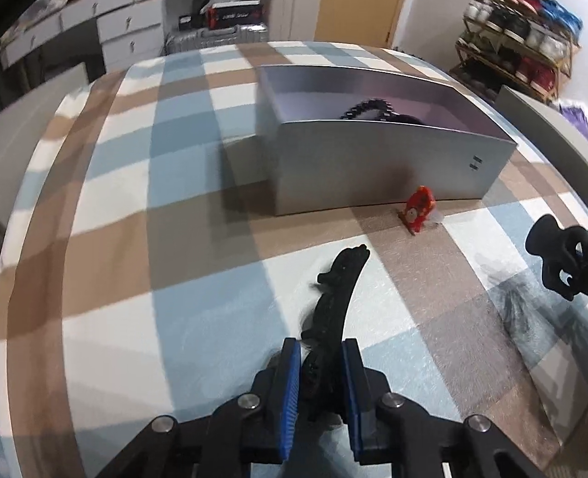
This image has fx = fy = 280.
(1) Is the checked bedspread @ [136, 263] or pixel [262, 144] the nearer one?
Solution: checked bedspread @ [136, 263]
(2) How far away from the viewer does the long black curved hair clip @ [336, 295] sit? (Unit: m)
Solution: 0.13
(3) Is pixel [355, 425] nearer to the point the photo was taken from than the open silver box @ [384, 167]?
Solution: Yes
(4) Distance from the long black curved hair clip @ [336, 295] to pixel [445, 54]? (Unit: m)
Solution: 2.27
